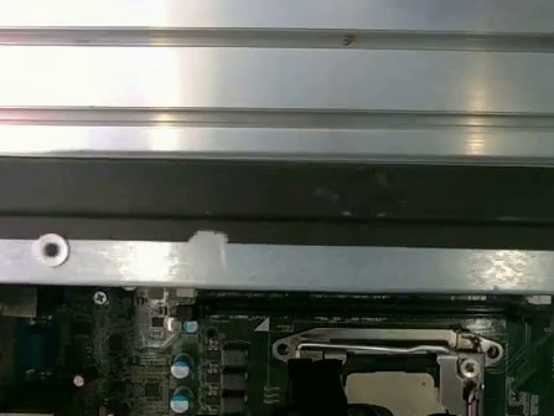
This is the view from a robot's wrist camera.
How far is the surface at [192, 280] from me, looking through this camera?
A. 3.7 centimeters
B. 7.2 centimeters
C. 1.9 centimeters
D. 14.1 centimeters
B
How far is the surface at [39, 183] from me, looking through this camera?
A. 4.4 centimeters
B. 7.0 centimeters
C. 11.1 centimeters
B
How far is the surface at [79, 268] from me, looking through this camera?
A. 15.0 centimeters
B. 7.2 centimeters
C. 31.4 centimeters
B
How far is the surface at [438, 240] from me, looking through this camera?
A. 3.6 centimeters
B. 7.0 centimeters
B
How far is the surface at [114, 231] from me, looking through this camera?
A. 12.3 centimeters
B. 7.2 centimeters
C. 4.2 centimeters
B
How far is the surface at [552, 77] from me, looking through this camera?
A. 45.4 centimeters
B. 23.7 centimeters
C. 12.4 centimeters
B
